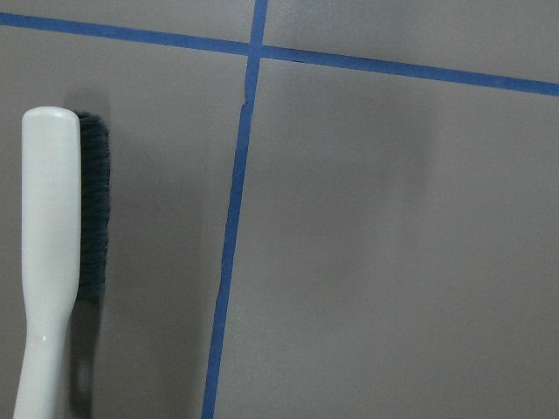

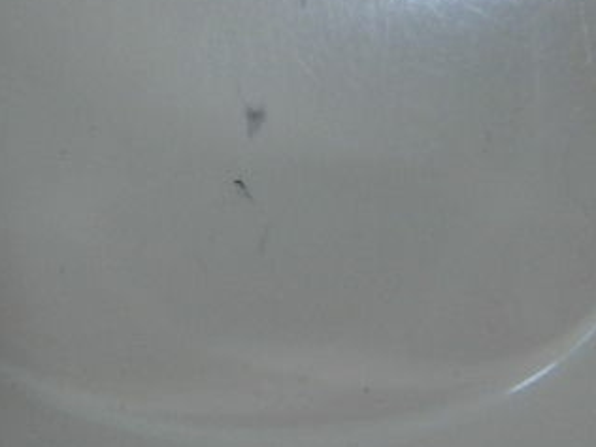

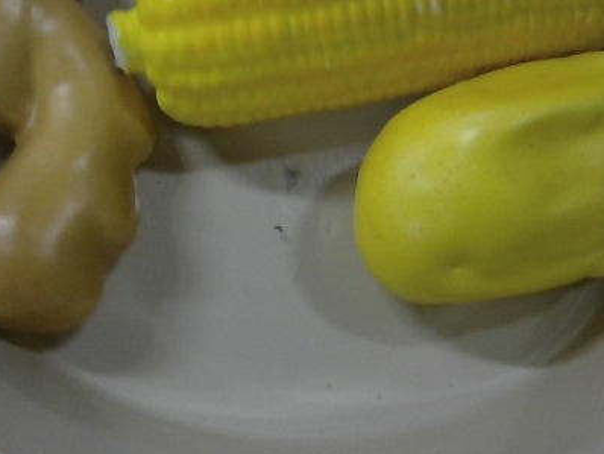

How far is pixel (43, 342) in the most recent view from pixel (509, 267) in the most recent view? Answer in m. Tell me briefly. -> 0.127 m
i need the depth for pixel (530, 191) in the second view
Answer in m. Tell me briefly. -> 0.249 m from the camera.
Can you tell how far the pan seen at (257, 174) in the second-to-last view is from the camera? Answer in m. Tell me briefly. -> Somewhere near 0.242 m.
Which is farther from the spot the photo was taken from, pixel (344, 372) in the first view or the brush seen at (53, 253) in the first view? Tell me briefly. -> Pixel (344, 372) in the first view.
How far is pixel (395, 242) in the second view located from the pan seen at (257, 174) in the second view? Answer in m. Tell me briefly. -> Just about 0.042 m.
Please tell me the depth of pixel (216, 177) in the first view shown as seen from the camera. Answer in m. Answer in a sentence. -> Pixel (216, 177) in the first view shown sits about 0.334 m away.
